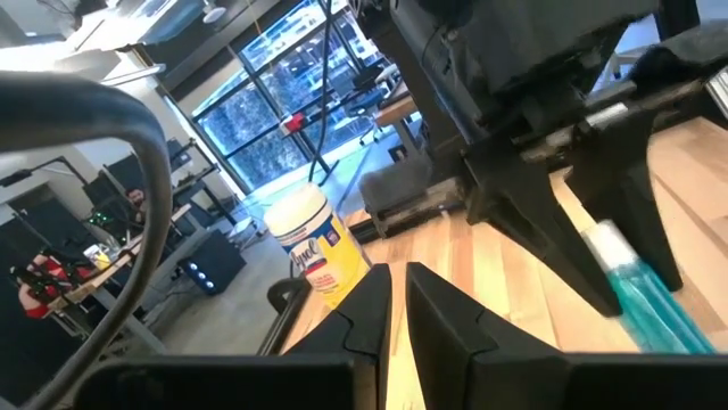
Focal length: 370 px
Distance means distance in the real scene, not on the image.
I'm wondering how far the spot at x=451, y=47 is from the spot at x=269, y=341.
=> 0.625 m.
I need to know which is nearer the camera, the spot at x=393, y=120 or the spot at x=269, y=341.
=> The spot at x=269, y=341.
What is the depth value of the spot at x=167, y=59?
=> 5.096 m.
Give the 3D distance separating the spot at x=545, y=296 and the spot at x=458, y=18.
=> 0.359 m.
